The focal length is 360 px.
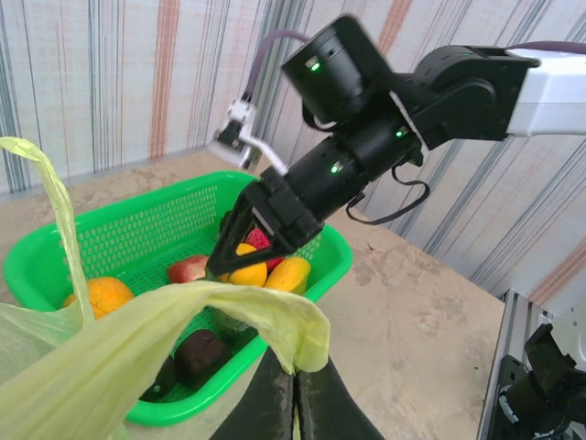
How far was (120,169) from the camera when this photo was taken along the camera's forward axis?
70.3 cm

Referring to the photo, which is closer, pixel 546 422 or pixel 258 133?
pixel 546 422

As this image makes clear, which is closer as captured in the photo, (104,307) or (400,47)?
(104,307)

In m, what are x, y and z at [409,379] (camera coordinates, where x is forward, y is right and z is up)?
(0.490, 0.166, -0.224)

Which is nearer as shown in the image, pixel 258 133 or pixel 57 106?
pixel 57 106

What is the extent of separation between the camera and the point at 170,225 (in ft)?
1.712

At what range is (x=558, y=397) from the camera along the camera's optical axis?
420mm

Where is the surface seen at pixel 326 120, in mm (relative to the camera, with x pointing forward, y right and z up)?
(290, 30, 79)

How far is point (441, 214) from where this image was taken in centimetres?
78.0

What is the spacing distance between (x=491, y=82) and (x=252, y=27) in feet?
2.252

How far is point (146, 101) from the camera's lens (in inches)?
26.99

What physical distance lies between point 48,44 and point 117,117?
16.5 centimetres

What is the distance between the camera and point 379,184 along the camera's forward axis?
839 millimetres

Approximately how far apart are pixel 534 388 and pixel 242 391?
1.229ft

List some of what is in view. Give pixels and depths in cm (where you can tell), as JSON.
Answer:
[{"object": "plastic bag", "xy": [230, 307]}, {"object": "brown fruit", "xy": [201, 353], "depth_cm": 37.0}, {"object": "basket", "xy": [329, 267]}, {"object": "orange fruit", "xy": [101, 295], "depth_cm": 37.0}]

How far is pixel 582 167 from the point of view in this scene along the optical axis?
2.021ft

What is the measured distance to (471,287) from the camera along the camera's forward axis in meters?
0.710

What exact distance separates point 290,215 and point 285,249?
0.028 m
